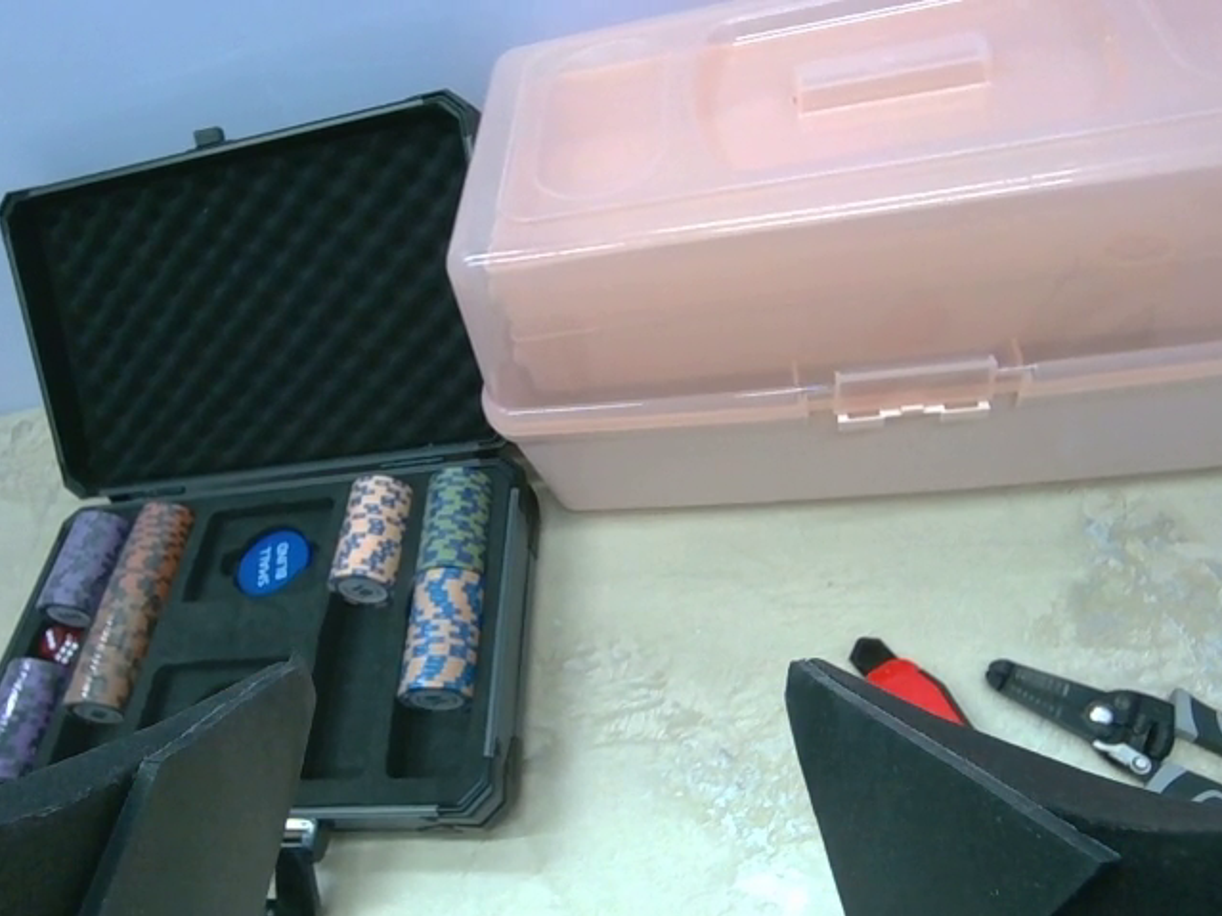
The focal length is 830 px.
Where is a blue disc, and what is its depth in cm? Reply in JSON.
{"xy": [274, 563], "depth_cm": 52.9}
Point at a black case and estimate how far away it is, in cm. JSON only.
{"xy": [257, 364], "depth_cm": 54.9}
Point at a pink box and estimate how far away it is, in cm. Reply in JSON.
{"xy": [888, 247], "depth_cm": 34.6}
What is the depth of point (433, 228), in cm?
50.7
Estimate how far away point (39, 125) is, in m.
0.54
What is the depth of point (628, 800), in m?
0.43
